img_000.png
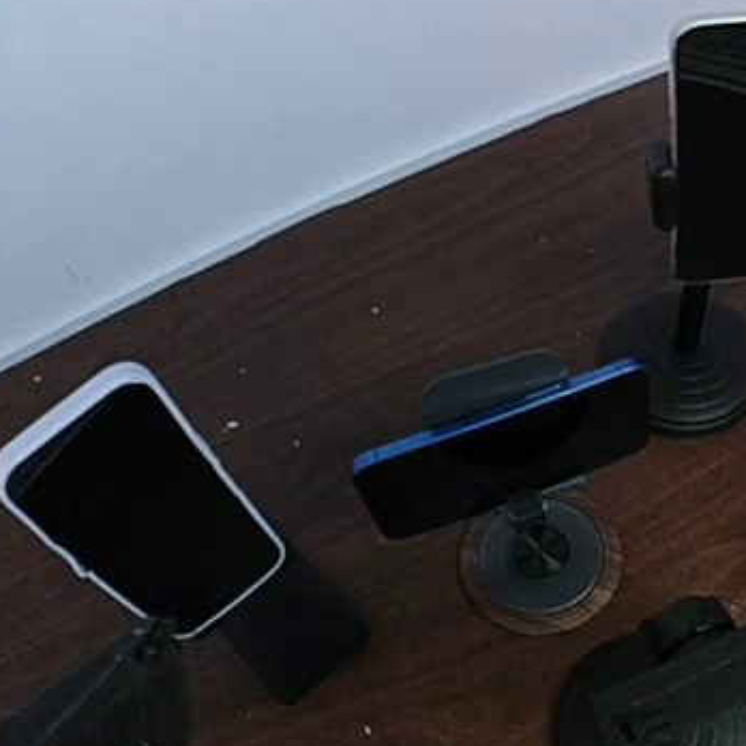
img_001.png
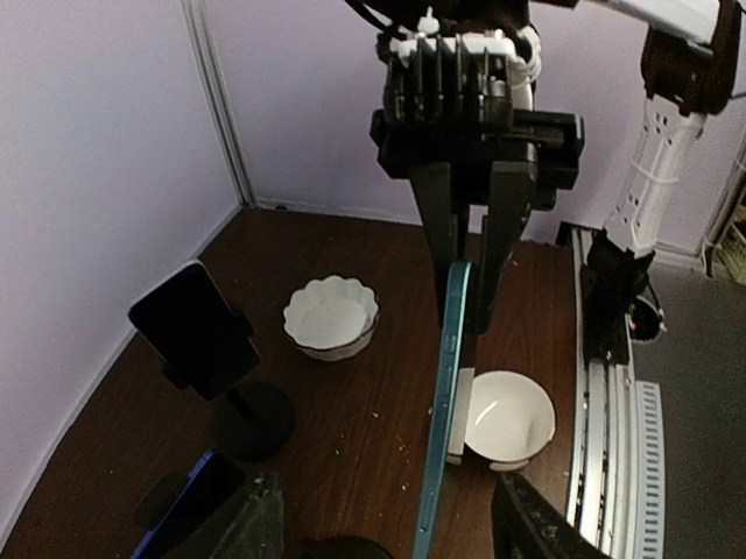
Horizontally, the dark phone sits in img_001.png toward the left.
